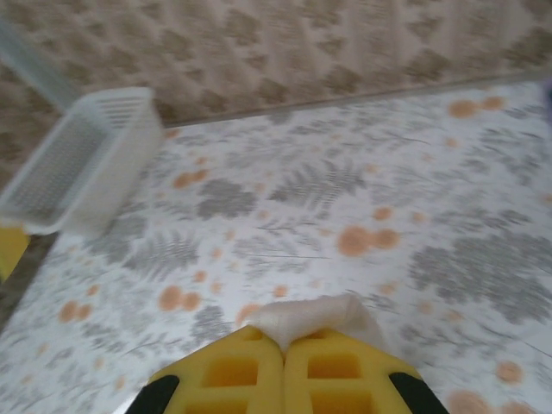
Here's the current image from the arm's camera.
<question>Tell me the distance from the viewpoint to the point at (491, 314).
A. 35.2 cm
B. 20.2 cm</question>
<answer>A</answer>
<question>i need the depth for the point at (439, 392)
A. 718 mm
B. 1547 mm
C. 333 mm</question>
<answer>C</answer>
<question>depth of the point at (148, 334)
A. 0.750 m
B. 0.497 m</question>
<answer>B</answer>
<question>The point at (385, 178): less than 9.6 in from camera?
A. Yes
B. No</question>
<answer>B</answer>
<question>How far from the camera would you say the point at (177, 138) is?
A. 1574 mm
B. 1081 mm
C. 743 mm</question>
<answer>C</answer>
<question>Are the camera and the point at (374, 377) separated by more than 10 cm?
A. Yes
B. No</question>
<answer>B</answer>
